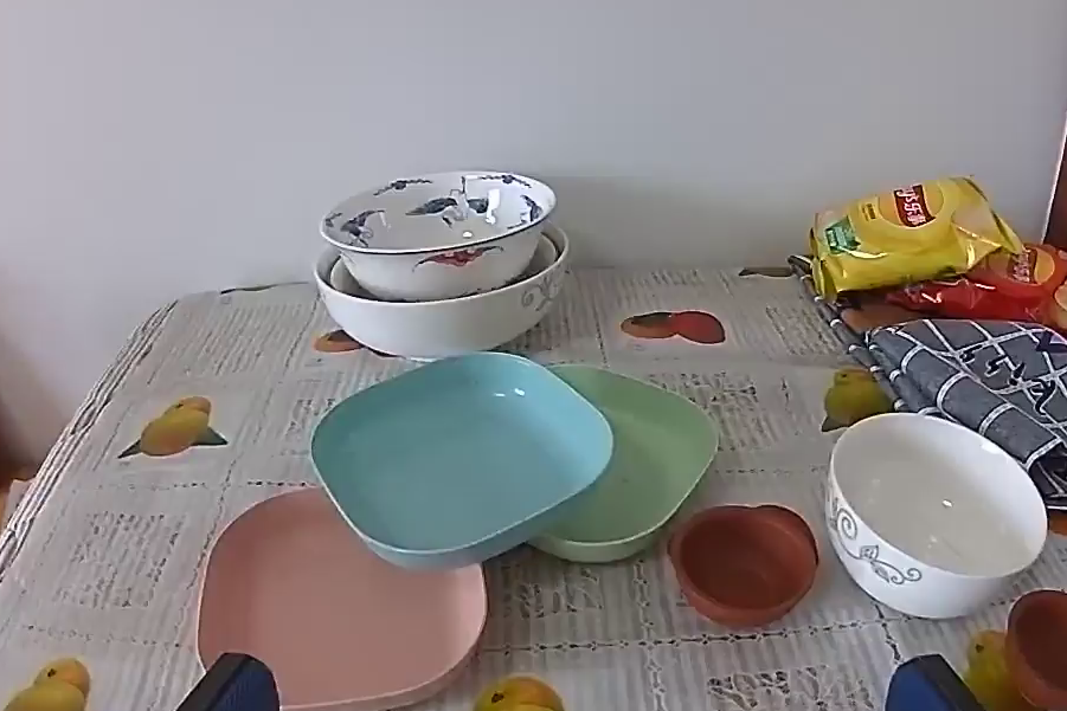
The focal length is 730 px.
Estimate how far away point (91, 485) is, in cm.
42.3
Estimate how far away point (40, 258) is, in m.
0.592
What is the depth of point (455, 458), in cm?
39.7
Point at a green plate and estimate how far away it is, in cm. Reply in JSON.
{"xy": [655, 459], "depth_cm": 44.5}
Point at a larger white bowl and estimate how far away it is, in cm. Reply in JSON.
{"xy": [443, 312], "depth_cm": 47.3}
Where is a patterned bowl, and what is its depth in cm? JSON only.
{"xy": [436, 228], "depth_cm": 60.1}
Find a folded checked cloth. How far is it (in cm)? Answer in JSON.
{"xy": [1046, 400], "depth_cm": 45.9}
